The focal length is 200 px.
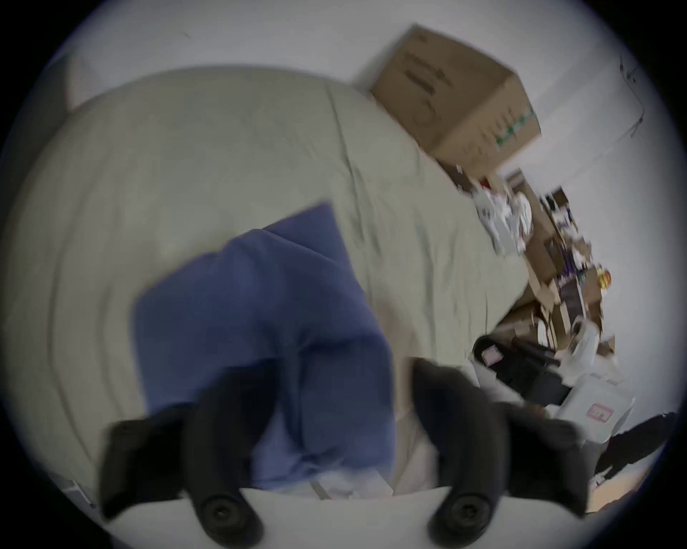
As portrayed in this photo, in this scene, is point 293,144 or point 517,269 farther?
point 517,269

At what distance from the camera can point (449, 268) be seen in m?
0.40

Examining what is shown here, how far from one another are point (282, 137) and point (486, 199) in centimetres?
71.8

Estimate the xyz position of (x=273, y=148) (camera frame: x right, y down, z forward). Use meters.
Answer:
(-0.127, -0.232, 0.312)

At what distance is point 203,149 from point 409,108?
30.83 inches

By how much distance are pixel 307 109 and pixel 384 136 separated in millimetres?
252

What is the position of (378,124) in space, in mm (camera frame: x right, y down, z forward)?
(118, -522, 570)

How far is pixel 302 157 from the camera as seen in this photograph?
1.090 feet

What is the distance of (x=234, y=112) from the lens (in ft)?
1.02

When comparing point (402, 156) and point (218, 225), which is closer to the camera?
point (218, 225)

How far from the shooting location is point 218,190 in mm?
236

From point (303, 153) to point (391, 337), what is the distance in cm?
35.5

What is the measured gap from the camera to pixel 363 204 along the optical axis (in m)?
0.35

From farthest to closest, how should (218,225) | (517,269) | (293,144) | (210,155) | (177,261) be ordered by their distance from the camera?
(517,269)
(293,144)
(210,155)
(218,225)
(177,261)

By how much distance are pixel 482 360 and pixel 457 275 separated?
0.860 ft

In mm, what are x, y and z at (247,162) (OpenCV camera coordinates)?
(-156, -184, 275)

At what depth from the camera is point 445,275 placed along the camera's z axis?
14.88 inches

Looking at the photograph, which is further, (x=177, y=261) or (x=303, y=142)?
(x=303, y=142)

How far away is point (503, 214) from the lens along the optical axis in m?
0.63

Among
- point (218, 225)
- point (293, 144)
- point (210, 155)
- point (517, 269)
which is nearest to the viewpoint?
point (218, 225)

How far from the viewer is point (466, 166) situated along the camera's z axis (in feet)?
2.40

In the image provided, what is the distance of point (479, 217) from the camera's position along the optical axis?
61.3 centimetres

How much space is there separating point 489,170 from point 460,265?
0.81m
